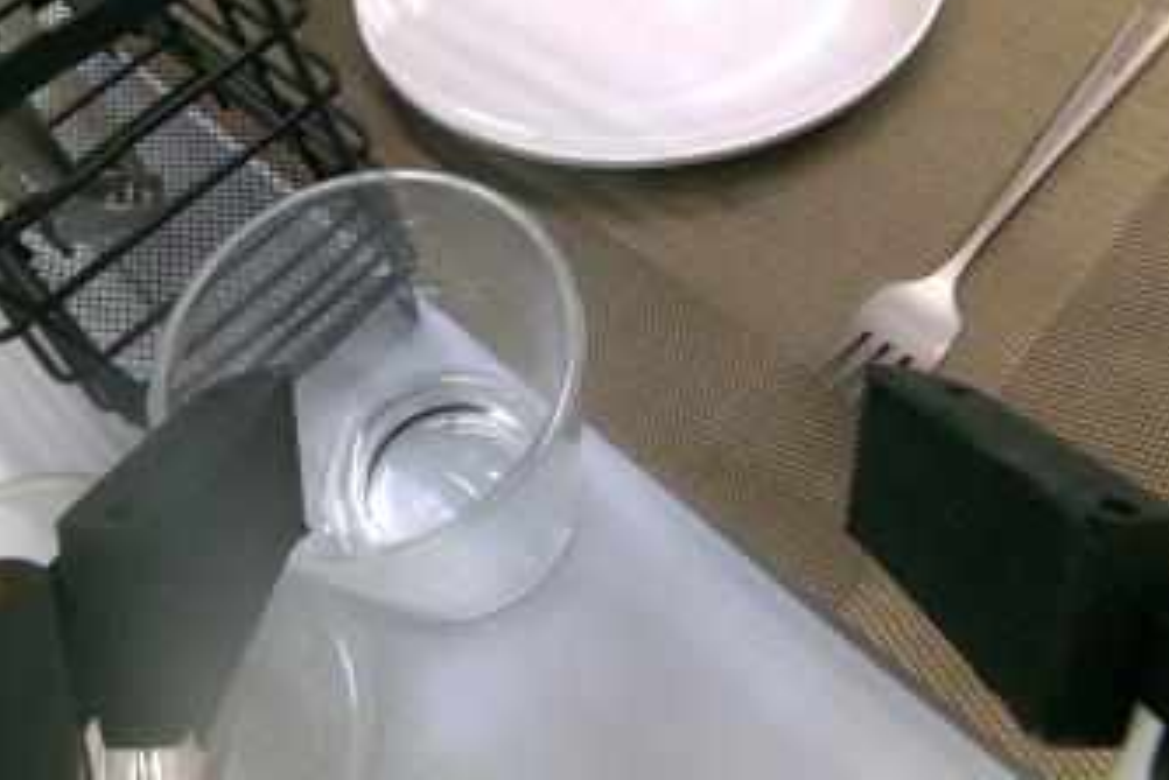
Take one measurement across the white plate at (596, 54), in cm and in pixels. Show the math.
Real span ≈ 16.7 cm
Edges: (372, 54), (908, 54)
Span in pixels = 908 − 372 = 536 px
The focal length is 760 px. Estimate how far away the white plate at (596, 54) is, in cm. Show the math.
Distance from the camera = focal length × real span ÷ span in pixels = 760 × 16.7 ÷ 536 = 23.7 cm
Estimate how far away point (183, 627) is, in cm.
6.9
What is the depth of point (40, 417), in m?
0.228
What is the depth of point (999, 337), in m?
0.199
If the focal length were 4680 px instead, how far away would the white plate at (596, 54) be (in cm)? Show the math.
Distance from the camera = focal length × real span ÷ span in pixels = 4680 × 16.7 ÷ 536 = 145.8 cm
